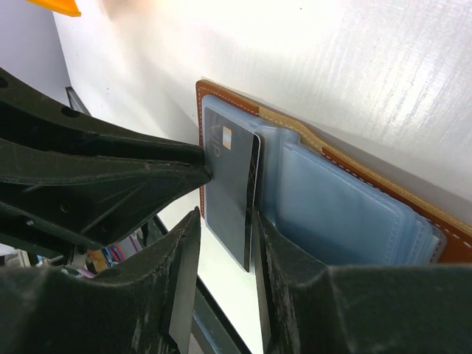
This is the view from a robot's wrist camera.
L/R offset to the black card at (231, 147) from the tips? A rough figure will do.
3 mm to the right
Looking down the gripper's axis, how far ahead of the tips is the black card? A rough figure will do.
27 mm
